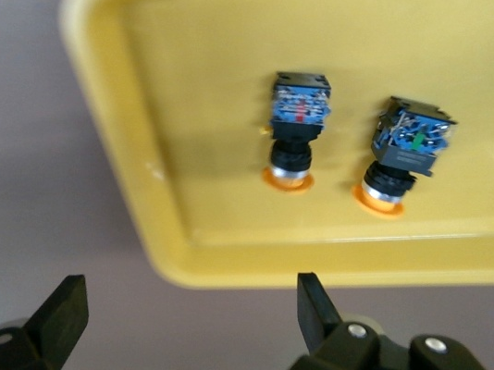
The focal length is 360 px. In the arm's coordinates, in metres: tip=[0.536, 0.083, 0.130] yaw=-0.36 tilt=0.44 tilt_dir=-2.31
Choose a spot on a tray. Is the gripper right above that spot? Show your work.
Tray: pixel (194, 65)
Spot straight below the gripper: (229, 139)
Gap right in the picture ≈ -0.025 m
Gap up in the picture ≈ 0.059 m
Picture right, in the arm's axes = (cos(yaw), sin(yaw)) = (cos(-0.36), sin(-0.36)) = (0.936, -0.352)
Picture up, in the arm's axes = (-sin(yaw), cos(yaw)) = (0.352, 0.936)
Move = gap right × picture right + gap up × picture up = -0.025 × (0.936, -0.352) + 0.059 × (0.352, 0.936) = (-0.003, 0.064) m
New position = tip + move = (0.536, 0.083) + (-0.003, 0.064) = (0.533, 0.147) m
Distance to move = √((-0.003)² + 0.064²) = 0.064 m
Lined up (within 0.02 m)? 0.064 ≥ 0.02, so no
